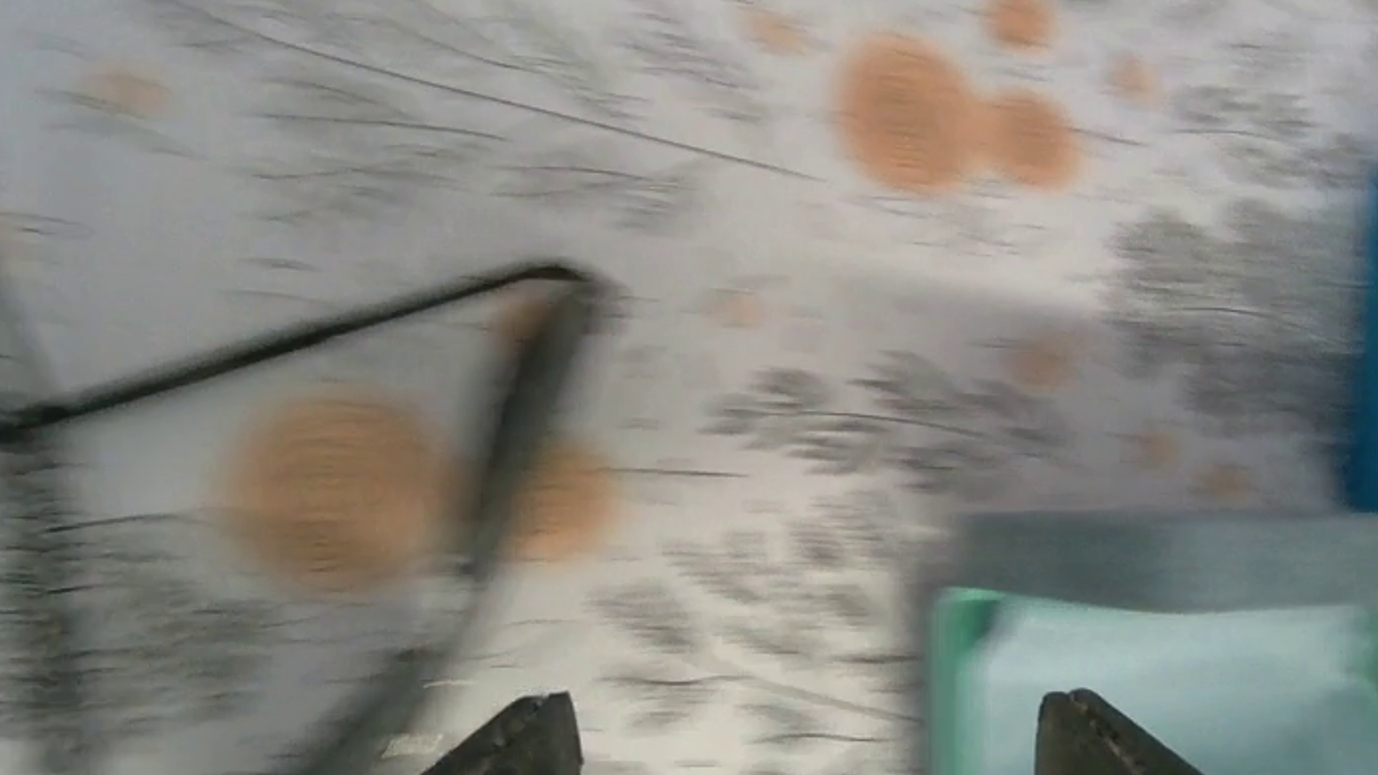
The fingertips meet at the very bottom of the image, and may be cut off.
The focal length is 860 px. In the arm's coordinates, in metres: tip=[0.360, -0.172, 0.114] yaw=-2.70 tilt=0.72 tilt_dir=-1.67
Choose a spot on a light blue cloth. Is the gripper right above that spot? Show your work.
Light blue cloth: at (1257, 688)
Spot straight below the gripper: (612, 657)
Offset right in the image ≈ 0.195 m
Offset up in the image ≈ -0.018 m
Image right, in the arm's axes = (cos(yaw), sin(yaw)) = (cos(-2.70), sin(-2.70)) = (-0.904, -0.427)
Image up, in the arm's axes = (-sin(yaw), cos(yaw)) = (0.427, -0.904)
Move = offset right * image right + offset up * image up = 0.195 * (-0.904, -0.427) + (-0.018) * (0.427, -0.904) = (-0.184, -0.067) m
New position = tip + move = (0.360, -0.172) + (-0.184, -0.067) = (0.176, -0.239) m
Distance to move = sqrt((-0.184)^2 + (-0.067)^2) = 0.196 m
Lined up (within 0.02 m)? 0.196 >= 0.02, so no
